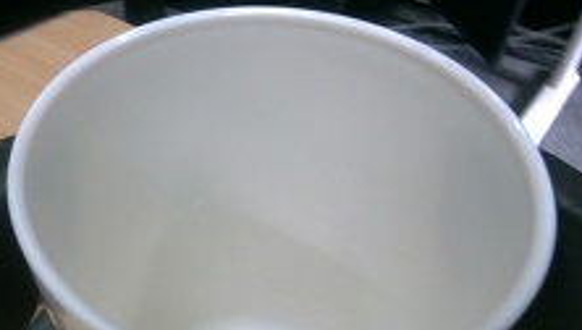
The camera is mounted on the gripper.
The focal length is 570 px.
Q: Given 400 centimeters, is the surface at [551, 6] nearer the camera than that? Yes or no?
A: Yes
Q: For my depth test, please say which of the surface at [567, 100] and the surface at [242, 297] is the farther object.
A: The surface at [567, 100]
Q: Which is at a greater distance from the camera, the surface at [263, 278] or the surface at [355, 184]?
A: The surface at [263, 278]
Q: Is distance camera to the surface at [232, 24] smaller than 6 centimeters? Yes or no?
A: No
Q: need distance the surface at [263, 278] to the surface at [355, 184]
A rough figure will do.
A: 4 centimeters
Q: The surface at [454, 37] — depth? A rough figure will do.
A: 197 centimeters
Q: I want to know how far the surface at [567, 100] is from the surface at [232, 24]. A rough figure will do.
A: 183 centimeters
